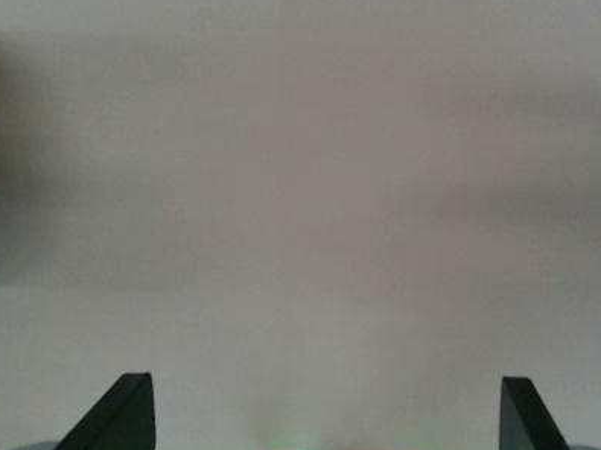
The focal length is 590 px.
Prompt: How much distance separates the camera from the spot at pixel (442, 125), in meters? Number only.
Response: 0.526

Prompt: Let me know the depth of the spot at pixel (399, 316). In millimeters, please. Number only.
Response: 623

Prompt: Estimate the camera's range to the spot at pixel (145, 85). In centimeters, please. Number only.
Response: 53.7

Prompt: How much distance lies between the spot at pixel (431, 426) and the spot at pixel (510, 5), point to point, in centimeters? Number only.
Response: 47.2

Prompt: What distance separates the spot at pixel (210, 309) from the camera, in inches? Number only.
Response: 25.2

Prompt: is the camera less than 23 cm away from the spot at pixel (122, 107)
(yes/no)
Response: No

